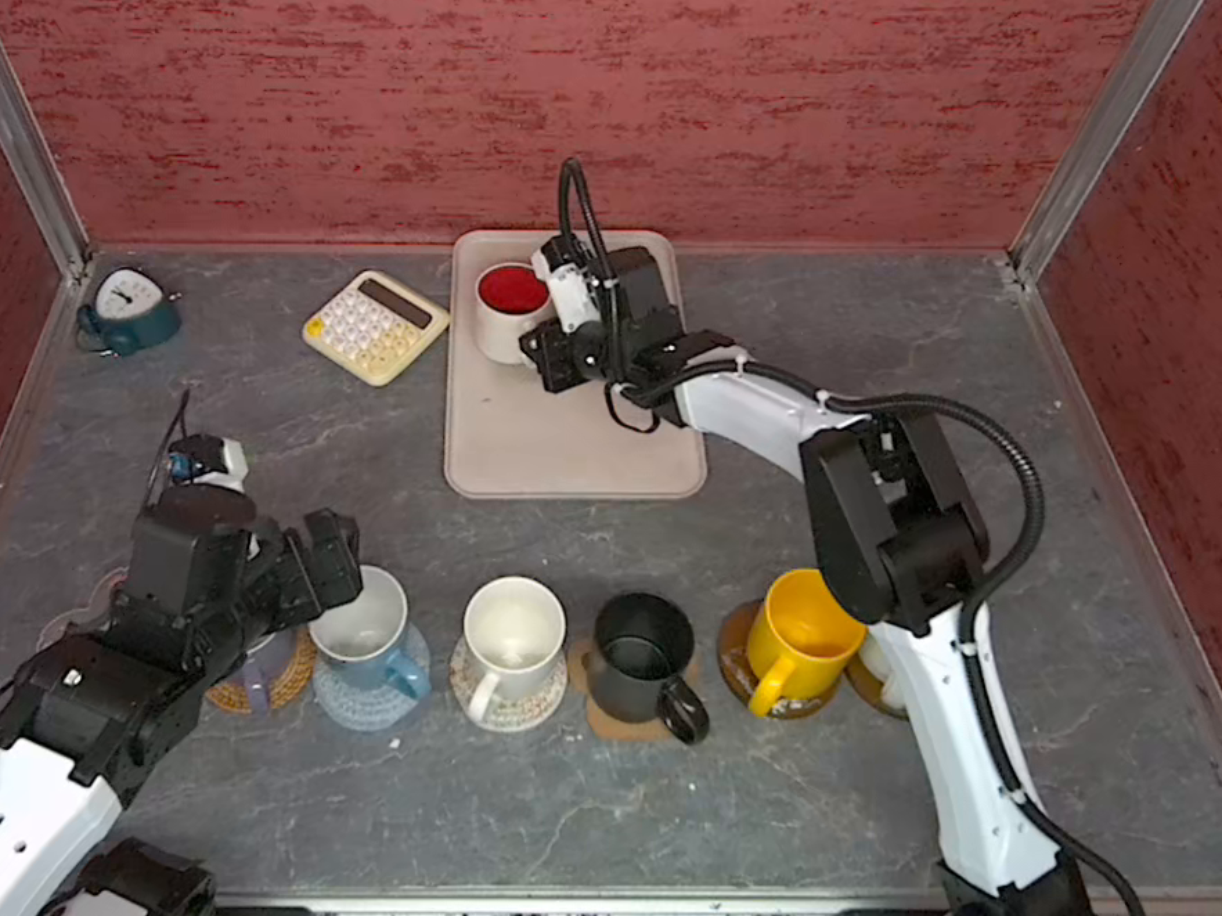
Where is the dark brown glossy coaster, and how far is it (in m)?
(732, 646), 0.915 m
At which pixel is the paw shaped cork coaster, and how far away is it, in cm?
(606, 731), 86.5 cm
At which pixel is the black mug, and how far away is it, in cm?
(641, 642), 90.1 cm
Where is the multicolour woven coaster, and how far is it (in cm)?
(509, 711), 87.5 cm
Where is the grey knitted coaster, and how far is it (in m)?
(384, 707), 0.883 m
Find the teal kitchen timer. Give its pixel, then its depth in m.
(130, 314), 1.121 m
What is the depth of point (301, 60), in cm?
106.2
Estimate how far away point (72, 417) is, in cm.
108.7
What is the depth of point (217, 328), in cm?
117.0
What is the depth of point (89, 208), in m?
1.23
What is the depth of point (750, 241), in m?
1.27
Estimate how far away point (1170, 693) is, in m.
0.91
